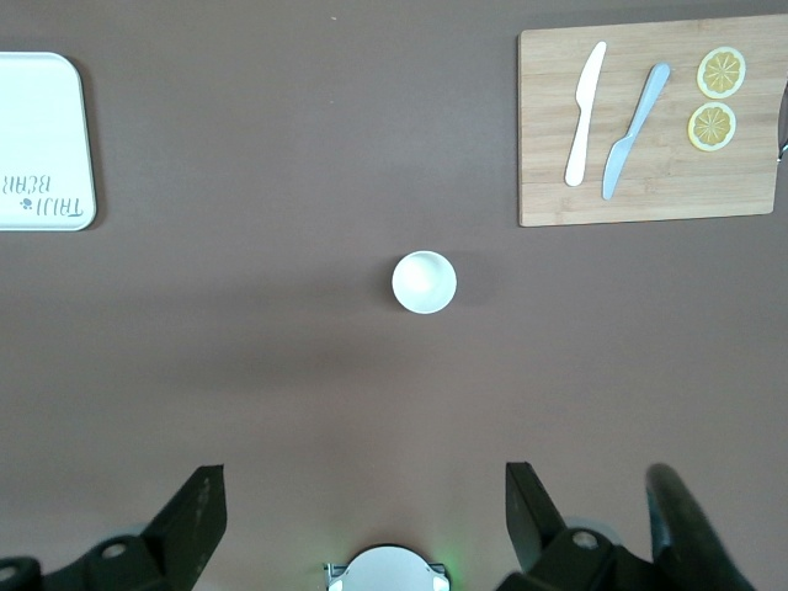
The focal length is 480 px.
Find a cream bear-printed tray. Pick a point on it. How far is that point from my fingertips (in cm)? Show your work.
Where the fingertips would meet: at (365, 470), depth: about 16.4 cm
Cream bear-printed tray: at (38, 137), depth: about 61.8 cm
Ahead = object depth - fingertip depth = 61.8 - 16.4 = 45.4 cm
Right of the fingertips: about -45.8 cm
Down from the fingertips: about -27.0 cm
Straight-line distance = sqrt(ahead^2 + right^2 + down^2) = sqrt(45.4^2 + (-45.8)^2 + (-27.0)^2) = 69.9 cm
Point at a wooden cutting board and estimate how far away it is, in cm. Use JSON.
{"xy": [647, 185], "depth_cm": 61.4}
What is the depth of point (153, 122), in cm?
61.6
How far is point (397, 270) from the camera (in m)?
0.584
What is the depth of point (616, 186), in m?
0.614
